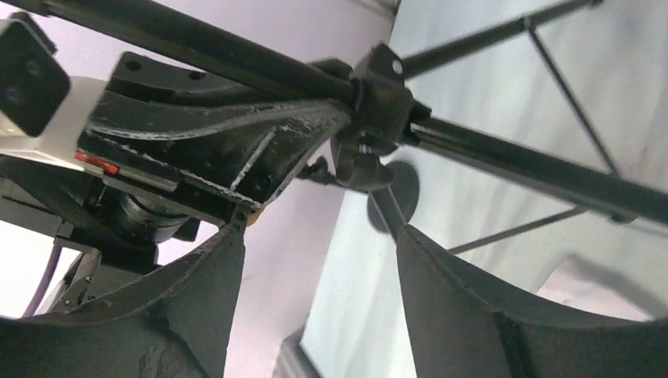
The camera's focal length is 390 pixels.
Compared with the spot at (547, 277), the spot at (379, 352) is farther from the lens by 17.8 cm.
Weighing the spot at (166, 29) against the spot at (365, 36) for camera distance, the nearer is the spot at (166, 29).
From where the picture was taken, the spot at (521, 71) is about 43.5 cm away.
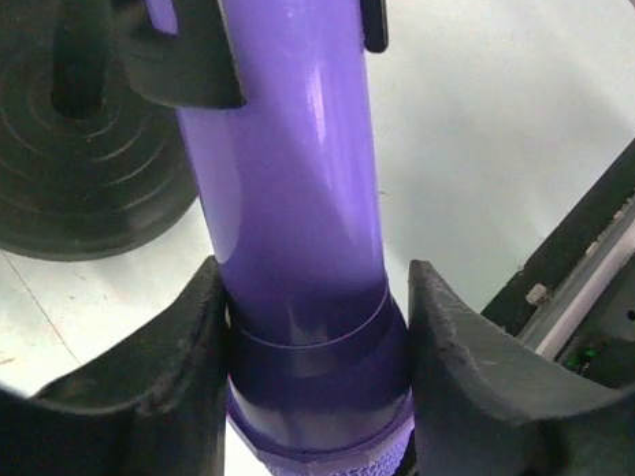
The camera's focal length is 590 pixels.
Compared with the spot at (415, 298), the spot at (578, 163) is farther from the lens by 22.5 cm.
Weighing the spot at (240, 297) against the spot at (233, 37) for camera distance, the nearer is the spot at (233, 37).
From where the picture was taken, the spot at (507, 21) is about 35.4 cm away.
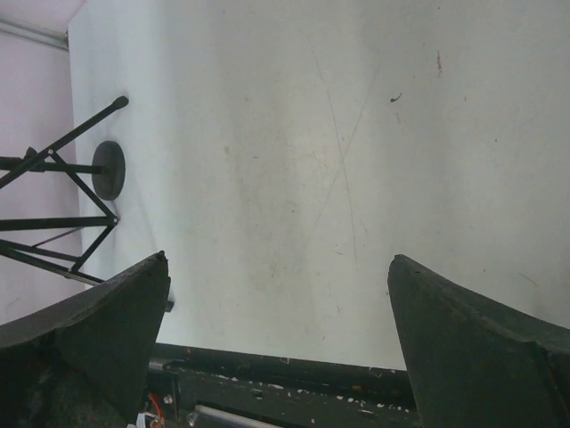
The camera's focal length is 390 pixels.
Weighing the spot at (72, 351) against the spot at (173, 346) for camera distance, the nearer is the spot at (72, 351).
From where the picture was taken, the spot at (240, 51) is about 49.4 cm away.
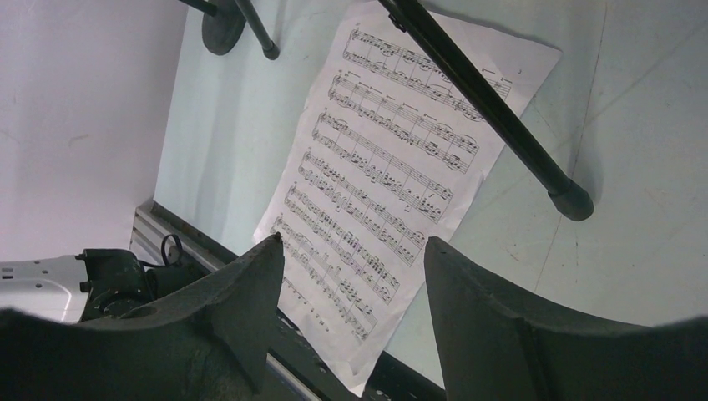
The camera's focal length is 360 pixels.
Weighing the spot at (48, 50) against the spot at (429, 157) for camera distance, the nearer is the spot at (429, 157).
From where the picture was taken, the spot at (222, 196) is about 51.0 cm away.
